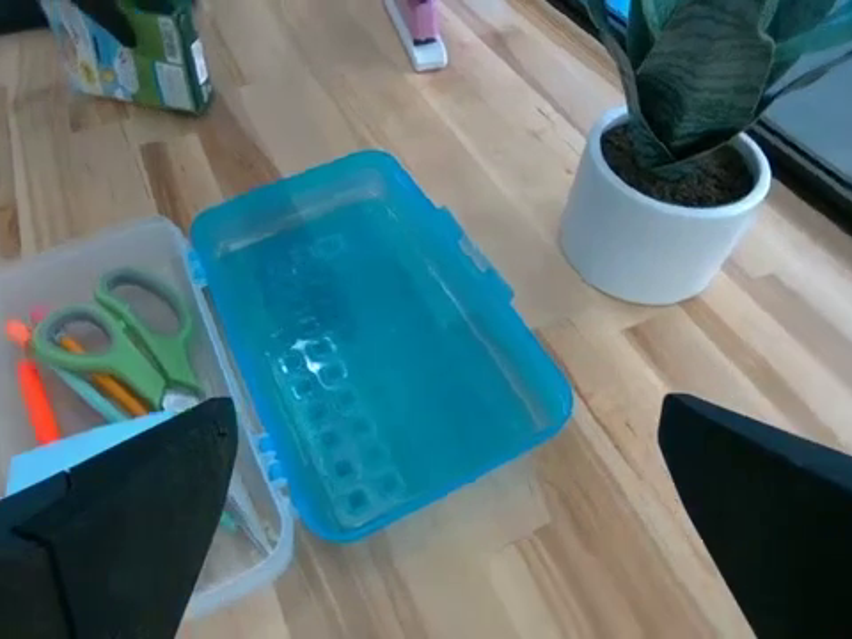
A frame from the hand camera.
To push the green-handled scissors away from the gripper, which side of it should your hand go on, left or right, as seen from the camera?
right
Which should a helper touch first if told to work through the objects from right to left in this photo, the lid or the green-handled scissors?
the lid
